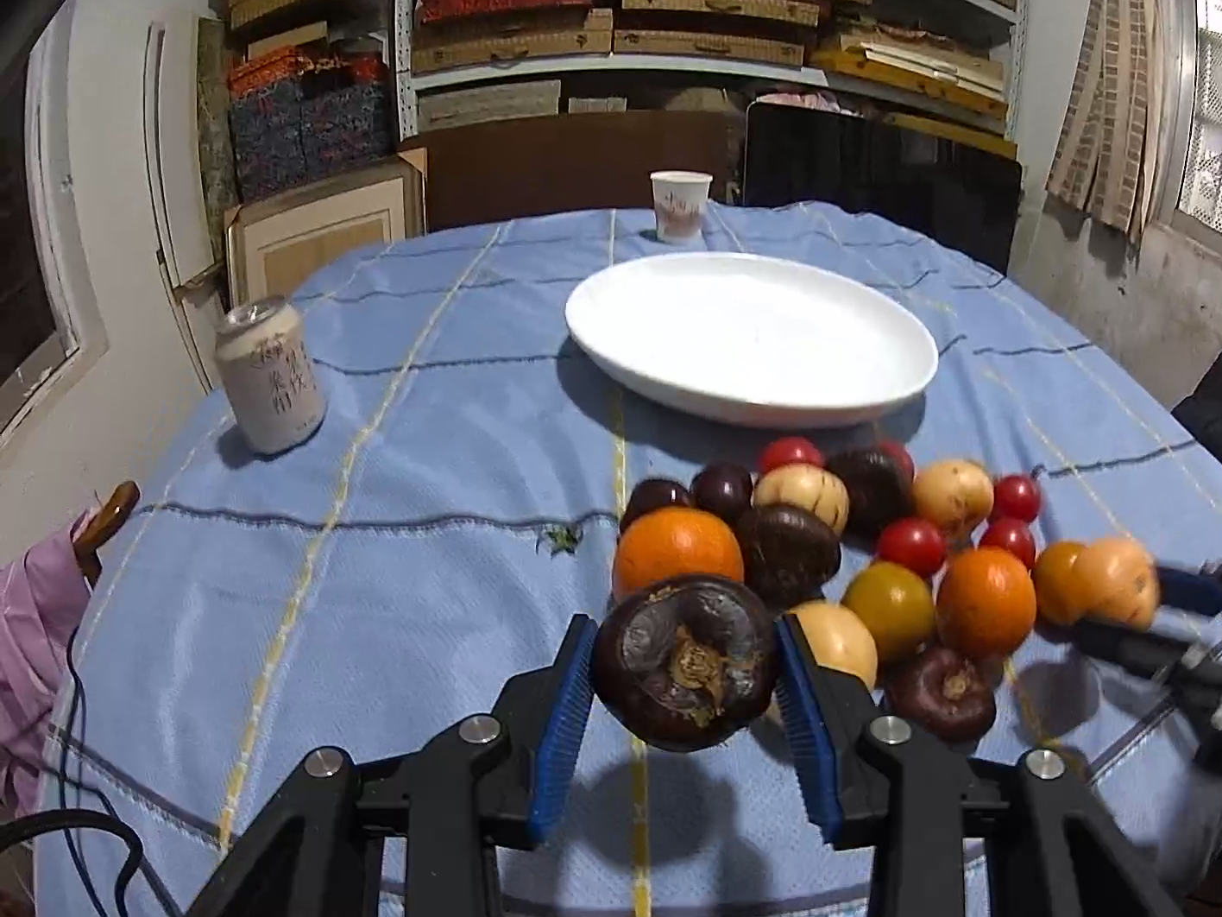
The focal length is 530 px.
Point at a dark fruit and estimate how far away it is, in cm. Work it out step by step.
Location: (683, 664)
Opposite edges: (611, 711), (765, 608)
Size in the image = sqrt((765 - 611)^2 + (711 - 608)^2) = 185 px
Physical size: about 3.9 cm
Depth = focal length * physical size / size in the image = 530 * 3.9 / 185 = 11.2 cm
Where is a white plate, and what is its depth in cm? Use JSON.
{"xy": [721, 337], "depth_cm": 37.1}
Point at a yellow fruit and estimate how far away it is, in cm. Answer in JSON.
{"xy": [889, 598], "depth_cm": 17.5}
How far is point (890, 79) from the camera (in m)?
1.094
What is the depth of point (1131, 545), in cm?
15.7
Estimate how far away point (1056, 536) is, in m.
0.238
